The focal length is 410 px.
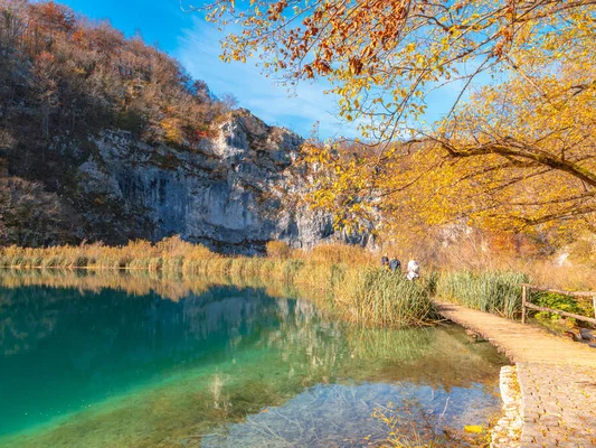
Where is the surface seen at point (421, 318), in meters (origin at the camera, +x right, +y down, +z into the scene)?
(2.96, 2.27, 9.82)

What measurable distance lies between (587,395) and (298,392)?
3.24 metres

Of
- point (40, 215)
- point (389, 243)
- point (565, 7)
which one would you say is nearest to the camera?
point (565, 7)

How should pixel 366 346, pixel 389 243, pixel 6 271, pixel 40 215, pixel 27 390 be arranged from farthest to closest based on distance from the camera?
pixel 40 215, pixel 6 271, pixel 389 243, pixel 366 346, pixel 27 390

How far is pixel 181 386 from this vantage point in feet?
19.1

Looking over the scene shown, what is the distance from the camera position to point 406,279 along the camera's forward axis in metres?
10.2

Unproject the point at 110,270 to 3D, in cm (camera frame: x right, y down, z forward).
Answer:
(-1167, 289, 2560)

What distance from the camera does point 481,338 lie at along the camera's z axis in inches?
339

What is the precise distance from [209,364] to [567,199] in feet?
19.1

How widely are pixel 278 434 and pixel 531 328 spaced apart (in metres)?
6.28

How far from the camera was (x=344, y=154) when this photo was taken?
4370 mm

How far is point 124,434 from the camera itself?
424 centimetres

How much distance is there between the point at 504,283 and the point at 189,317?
8.67m

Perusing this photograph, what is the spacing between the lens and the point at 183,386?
5828 millimetres

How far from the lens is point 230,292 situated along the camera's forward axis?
17.0 metres

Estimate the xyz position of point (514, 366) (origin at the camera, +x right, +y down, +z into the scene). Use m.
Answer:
(3.13, 2.06, 5.89)

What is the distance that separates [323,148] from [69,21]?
6485 cm

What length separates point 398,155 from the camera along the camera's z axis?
14.3 feet

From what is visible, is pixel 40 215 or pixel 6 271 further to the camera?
pixel 40 215

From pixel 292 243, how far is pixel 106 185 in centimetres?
1825

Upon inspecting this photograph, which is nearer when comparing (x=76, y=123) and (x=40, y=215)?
(x=40, y=215)

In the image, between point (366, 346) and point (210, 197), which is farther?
point (210, 197)

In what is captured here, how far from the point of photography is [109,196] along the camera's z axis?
35848 millimetres
